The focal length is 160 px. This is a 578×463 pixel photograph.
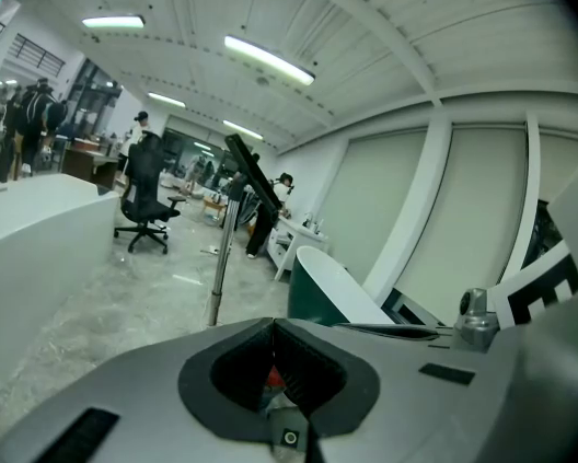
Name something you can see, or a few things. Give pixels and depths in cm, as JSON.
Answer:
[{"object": "wand", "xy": [217, 278], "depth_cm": 52.7}]

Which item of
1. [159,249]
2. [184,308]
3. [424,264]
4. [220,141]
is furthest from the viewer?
[220,141]

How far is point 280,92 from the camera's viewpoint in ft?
7.76

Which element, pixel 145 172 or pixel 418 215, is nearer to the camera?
pixel 145 172

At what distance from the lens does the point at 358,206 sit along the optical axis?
7.418 feet

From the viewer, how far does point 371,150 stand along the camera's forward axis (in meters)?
2.31

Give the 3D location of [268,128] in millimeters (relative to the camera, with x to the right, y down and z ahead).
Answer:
(-537, -2997, 4358)

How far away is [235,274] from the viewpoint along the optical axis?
188.3cm

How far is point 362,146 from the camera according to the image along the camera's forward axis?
250.6 centimetres

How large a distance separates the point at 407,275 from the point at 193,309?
1.91 meters

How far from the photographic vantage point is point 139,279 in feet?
3.28

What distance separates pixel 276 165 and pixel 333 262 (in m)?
4.43

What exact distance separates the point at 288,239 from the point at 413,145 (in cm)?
205.3

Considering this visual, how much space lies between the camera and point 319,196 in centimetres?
297.0

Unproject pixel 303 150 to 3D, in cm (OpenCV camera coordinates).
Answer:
(41.9, -216.4, 420.1)

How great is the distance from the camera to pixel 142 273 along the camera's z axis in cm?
108.2

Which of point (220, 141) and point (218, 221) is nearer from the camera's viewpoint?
point (218, 221)

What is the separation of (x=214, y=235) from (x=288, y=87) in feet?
9.65
